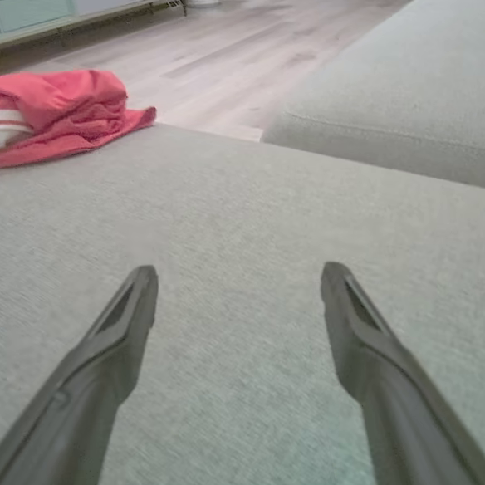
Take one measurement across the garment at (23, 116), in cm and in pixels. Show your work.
Physical size: about 8.0 cm
Opposite edges: (15, 73), (32, 163)
Size in pixels = sqrt((32 - 15)^2 + (163 - 73)^2) = 92 px
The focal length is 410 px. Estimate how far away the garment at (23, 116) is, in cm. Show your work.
Depth = focal length * physical size / size in pixels = 410 * 8.0 / 92 = 35.7 cm
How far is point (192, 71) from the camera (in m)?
1.827
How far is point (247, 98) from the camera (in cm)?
151.7
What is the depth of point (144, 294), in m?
0.098
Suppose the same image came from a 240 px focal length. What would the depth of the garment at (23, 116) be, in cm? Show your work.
Depth = focal length * physical size / size in pixels = 240 * 8.0 / 92 = 20.9 cm
